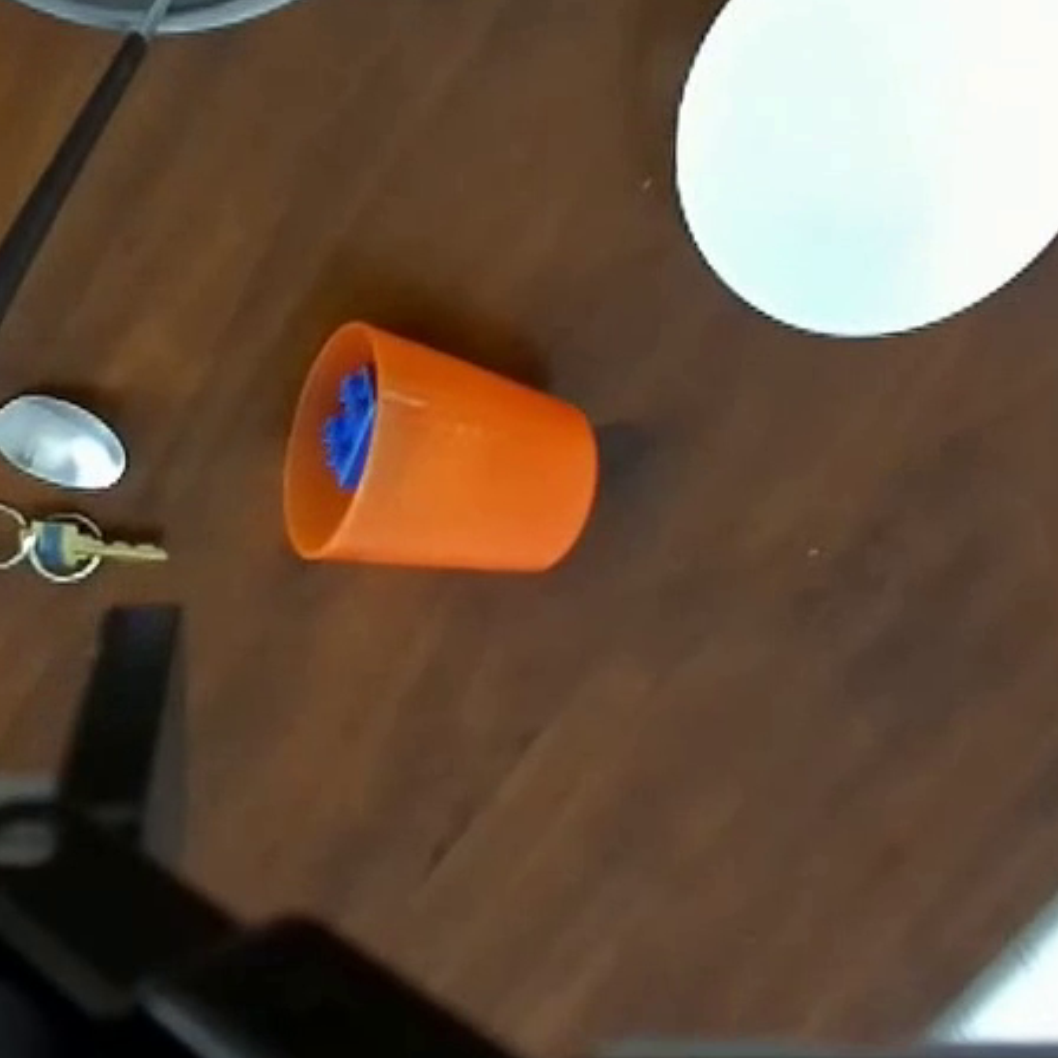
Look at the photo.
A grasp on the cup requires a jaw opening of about 6.7 centimeters.
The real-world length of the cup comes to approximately 10.3 centimeters.
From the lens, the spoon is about 56.8 centimeters away.
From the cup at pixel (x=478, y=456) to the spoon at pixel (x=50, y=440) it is 14.2 centimeters.
